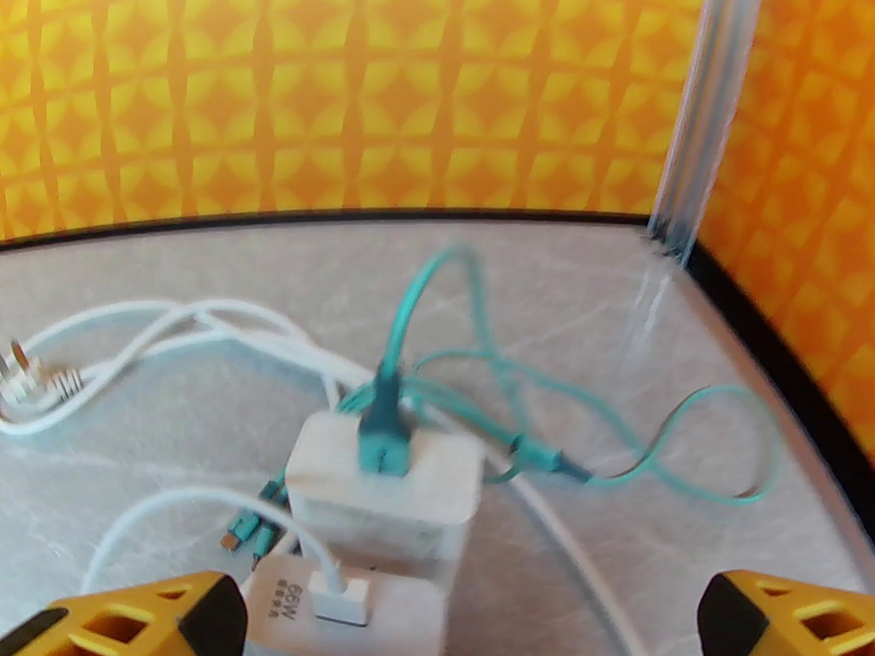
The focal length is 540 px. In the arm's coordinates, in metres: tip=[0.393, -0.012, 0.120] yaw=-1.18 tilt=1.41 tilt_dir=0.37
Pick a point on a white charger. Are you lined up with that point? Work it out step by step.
White charger: at (391, 649)
Spot straight below the gripper: (450, 651)
Gap right in the image ≈ -0.014 m
Gap up in the image ≈ -0.001 m
Image right, in the arm's axes = (cos(yaw), sin(yaw)) = (cos(-1.18), sin(-1.18)) = (0.381, -0.925)
Image up, in the arm's axes = (-sin(yaw), cos(yaw)) = (0.925, 0.381)
Move = gap right × image right + gap up × image up = -0.014 × (0.381, -0.925) + (-0.001) × (0.925, 0.381) = (-0.006, 0.013) m
Target = tip + move = (0.393, -0.012) + (-0.006, 0.013) = (0.387, 0.001) m
Length of the move = √((-0.006)² + 0.013²) = 0.014 m
Lined up (within 0.02 m)? 0.014 < 0.02, so yes
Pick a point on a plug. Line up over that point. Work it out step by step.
Plug: at (381, 440)
Spot straight below the gripper: (450, 651)
Gap right in the image ≈ -0.020 m
Gap up in the image ≈ 0.051 m
Image right, in the arm's axes = (cos(yaw), sin(yaw)) = (cos(-1.18), sin(-1.18)) = (0.381, -0.925)
Image up, in the arm's axes = (-sin(yaw), cos(yaw)) = (0.925, 0.381)
Move = gap right × image right + gap up × image up = -0.020 × (0.381, -0.925) + 0.051 × (0.925, 0.381) = (0.040, 0.038) m
Target = tip + move = (0.393, -0.012) + (0.040, 0.038) = (0.433, 0.026) m
Length of the move = √(0.040² + 0.038²) = 0.055 m
Already lined up (within 0.02 m)? 0.055 ≥ 0.02, so no
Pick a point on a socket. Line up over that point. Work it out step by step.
Socket: at (423, 505)
Spot straight below the gripper: (450, 651)
Gap right in the image ≈ -0.008 m
Gap up in the image ≈ 0.041 m
Image right, in the arm's axes = (cos(yaw), sin(yaw)) = (cos(-1.18), sin(-1.18)) = (0.381, -0.925)
Image up, in the arm's axes = (-sin(yaw), cos(yaw)) = (0.925, 0.381)
Move = gap right × image right + gap up × image up = -0.008 × (0.381, -0.925) + 0.041 × (0.925, 0.381) = (0.035, 0.023) m
Target = tip + move = (0.393, -0.012) + (0.035, 0.023) = (0.428, 0.011) m
Length of the move = √(0.035² + 0.023²) = 0.042 m
Already lined up (within 0.02 m)? 0.042 ≥ 0.02, so no
